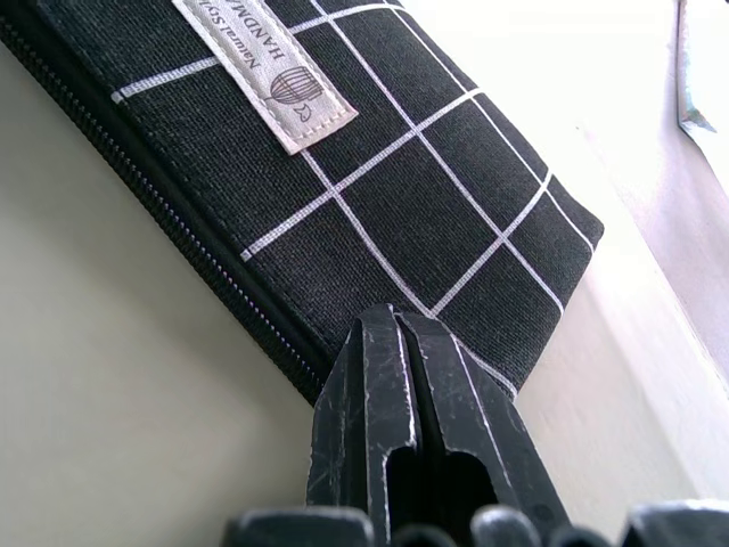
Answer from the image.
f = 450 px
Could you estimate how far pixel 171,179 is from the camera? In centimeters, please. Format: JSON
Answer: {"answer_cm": 8.7}
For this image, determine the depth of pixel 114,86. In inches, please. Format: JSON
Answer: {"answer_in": 3.4}
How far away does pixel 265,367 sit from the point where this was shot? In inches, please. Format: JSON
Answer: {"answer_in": 3.6}
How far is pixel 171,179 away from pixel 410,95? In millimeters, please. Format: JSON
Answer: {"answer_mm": 75}
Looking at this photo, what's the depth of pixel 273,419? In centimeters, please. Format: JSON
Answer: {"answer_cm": 9.4}
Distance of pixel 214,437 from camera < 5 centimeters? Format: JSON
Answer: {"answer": false}
